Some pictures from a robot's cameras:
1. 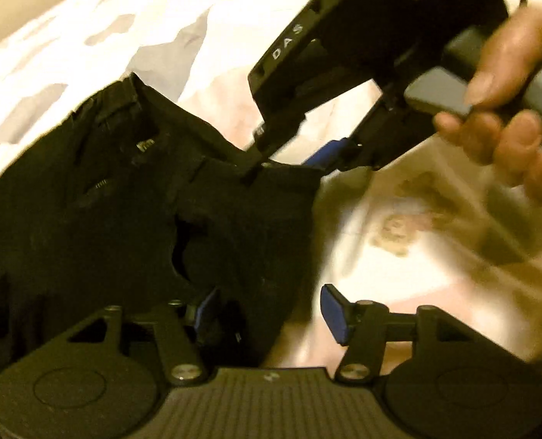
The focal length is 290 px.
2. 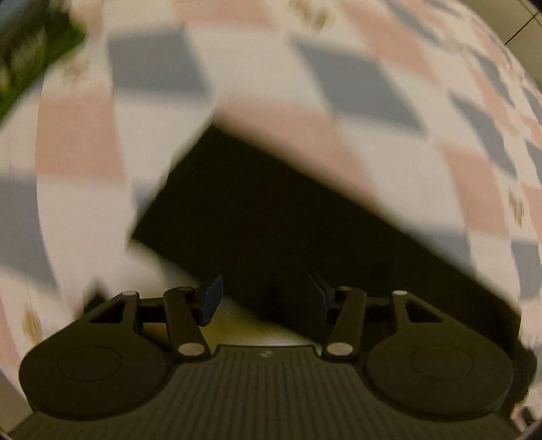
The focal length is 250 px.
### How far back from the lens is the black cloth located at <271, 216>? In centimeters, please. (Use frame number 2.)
About 21.8 centimetres.

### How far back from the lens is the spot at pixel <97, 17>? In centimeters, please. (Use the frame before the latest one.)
Depth: 45.2 centimetres.

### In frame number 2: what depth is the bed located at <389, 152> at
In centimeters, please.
Approximately 25.6 centimetres.

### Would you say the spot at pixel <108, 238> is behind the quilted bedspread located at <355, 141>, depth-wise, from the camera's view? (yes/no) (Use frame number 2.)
no

